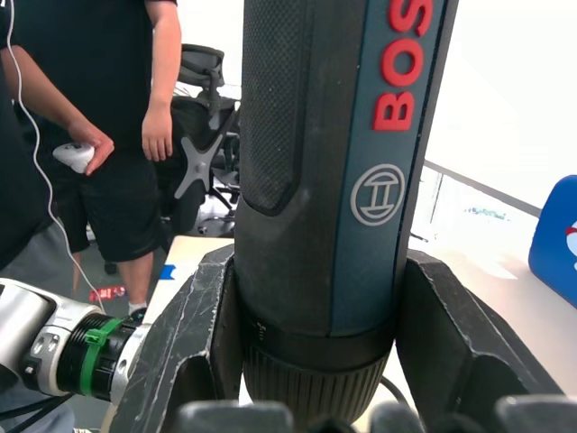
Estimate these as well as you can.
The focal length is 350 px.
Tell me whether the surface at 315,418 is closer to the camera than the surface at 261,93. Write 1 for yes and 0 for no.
0
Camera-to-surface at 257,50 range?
5.9 cm
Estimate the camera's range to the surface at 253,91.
6.1 cm
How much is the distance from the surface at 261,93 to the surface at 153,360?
4.7 cm
